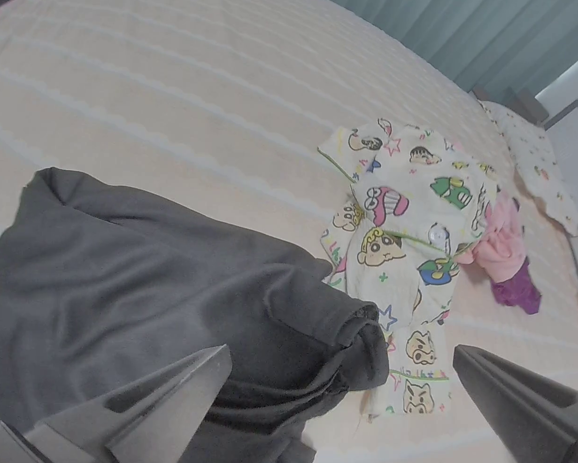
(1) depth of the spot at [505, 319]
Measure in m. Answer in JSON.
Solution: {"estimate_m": 0.290}
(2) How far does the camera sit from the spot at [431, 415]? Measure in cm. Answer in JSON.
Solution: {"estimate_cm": 19.1}
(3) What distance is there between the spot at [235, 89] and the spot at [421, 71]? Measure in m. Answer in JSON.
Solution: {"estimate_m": 0.801}
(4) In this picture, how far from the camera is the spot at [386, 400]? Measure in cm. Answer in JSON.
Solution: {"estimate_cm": 16.8}
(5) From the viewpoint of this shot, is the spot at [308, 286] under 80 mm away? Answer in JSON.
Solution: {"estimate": false}
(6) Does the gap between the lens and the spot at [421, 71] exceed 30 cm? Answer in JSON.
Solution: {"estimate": true}
